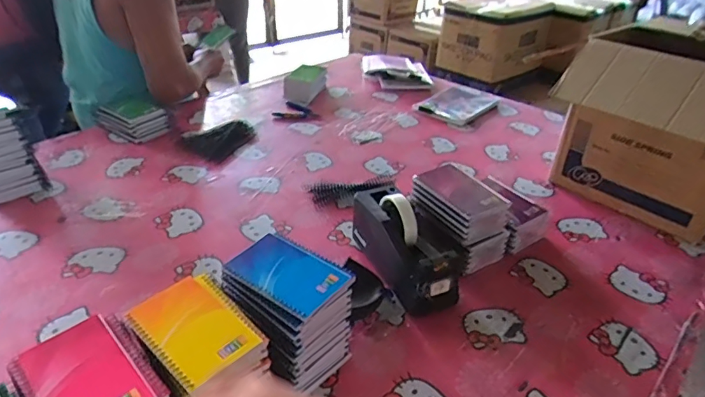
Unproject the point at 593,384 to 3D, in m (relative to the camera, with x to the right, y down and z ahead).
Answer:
(0.296, 0.229, 0.595)

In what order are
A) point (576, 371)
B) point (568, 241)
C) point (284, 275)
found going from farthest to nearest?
point (568, 241) → point (576, 371) → point (284, 275)

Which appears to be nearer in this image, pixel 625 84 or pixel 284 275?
pixel 284 275

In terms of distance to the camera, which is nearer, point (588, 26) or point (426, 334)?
point (426, 334)

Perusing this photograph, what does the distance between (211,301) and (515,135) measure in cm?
89.5

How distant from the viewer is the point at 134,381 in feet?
1.425

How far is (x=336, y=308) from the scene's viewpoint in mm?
553

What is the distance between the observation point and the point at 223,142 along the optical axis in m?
1.087

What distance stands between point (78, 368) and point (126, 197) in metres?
0.512

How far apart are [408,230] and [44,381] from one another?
45.6 centimetres

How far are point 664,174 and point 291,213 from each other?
2.106 feet

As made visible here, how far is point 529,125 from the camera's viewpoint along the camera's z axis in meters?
1.212

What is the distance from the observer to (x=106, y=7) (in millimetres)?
1152

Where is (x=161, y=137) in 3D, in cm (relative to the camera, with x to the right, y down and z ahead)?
(-43.3, -13.8, 109.6)

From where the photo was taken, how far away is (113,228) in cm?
81.9

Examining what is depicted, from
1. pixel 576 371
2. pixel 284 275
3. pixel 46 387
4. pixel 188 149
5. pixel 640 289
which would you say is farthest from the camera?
pixel 188 149

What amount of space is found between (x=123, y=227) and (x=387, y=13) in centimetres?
211.7

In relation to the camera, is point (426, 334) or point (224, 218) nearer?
point (426, 334)

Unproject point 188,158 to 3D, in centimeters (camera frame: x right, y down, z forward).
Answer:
(-34.8, -8.6, 102.8)

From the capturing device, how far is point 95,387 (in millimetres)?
426

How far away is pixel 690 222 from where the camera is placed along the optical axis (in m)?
0.831

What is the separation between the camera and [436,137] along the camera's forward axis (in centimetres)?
114.6

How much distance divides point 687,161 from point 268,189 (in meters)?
0.720
